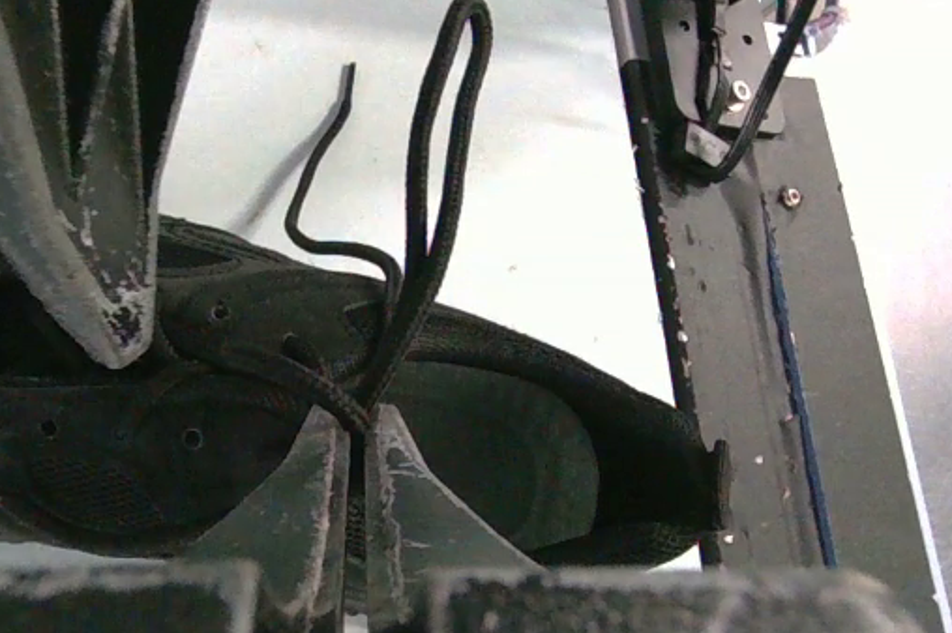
Operator: Compared with the jaws, is the shoe on the left or the right?
Robot: Hmm, left.
